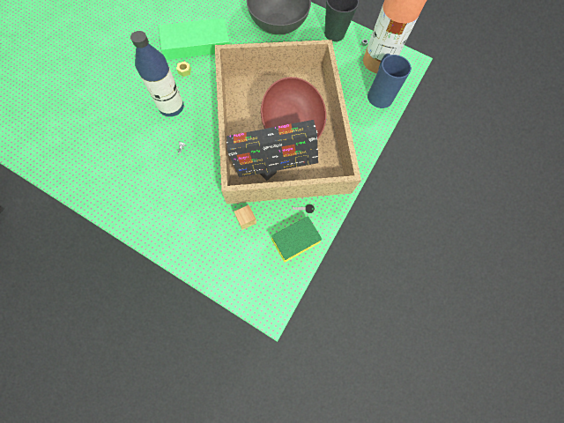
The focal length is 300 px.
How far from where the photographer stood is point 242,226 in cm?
65.0

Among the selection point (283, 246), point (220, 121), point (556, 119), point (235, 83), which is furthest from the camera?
point (556, 119)

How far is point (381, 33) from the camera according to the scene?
736 mm

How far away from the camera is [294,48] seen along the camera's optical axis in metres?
0.767

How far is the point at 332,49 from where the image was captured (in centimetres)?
76.0

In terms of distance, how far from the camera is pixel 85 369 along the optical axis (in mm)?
1176

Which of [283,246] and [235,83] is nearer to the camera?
[283,246]

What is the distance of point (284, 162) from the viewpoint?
65.0cm

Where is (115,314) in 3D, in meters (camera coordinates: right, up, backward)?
(-0.700, -0.430, -1.245)

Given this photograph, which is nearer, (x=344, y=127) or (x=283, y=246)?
(x=283, y=246)

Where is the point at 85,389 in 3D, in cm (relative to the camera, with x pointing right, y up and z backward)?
(-76.1, -69.3, -115.4)

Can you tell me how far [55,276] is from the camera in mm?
1284

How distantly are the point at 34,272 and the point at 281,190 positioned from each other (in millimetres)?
1279

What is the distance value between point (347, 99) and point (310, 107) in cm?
15.2

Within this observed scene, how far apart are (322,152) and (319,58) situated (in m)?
0.274

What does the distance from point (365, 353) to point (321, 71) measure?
1.091m

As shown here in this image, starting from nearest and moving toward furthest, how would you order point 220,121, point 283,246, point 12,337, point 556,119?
point 283,246, point 220,121, point 12,337, point 556,119

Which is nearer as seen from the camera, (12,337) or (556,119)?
(12,337)

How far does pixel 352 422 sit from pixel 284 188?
3.446ft

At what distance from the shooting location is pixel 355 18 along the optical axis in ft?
6.080

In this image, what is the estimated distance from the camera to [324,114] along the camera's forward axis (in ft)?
2.283

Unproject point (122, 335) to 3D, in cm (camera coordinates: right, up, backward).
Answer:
(-65.3, -50.9, -122.1)

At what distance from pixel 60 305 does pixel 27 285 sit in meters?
0.172
